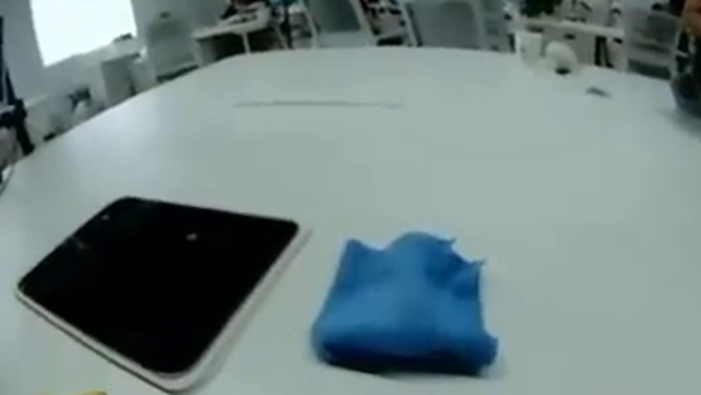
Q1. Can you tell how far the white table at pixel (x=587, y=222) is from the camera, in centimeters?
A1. 26.3 cm.

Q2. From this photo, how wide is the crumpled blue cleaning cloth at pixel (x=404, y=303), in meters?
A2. 0.091 m.

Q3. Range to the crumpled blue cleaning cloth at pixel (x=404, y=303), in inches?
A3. 7.6 in.

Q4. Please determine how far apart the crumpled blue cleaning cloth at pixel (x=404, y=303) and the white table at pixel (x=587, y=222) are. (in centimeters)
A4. 19.7 cm.

